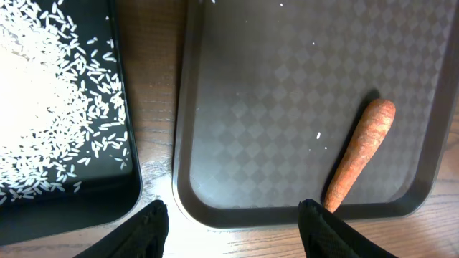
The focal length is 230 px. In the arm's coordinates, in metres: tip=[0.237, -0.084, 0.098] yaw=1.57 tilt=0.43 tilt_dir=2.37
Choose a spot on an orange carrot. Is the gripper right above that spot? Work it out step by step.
Orange carrot: pixel (374, 126)
Spot straight below the gripper: (191, 150)
Gap right in the picture ≈ 0.166 m
Gap up in the picture ≈ 0.018 m
Picture right, in the arm's axes = (cos(yaw), sin(yaw)) = (cos(1.57), sin(1.57)) = (0.001, 1.000)
Picture up, in the arm's axes = (-sin(yaw), cos(yaw)) = (-1.000, 0.001)
Move = gap right × picture right + gap up × picture up = 0.166 × (0.001, 1.000) + 0.018 × (-1.000, 0.001) = (-0.018, 0.166) m
Goal = tip + move = (0.237, -0.084) + (-0.018, 0.166) = (0.219, 0.082) m
Length of the move = √((-0.018)² + 0.166²) = 0.167 m
Lined up (within 0.02 m)? 0.167 ≥ 0.02, so no
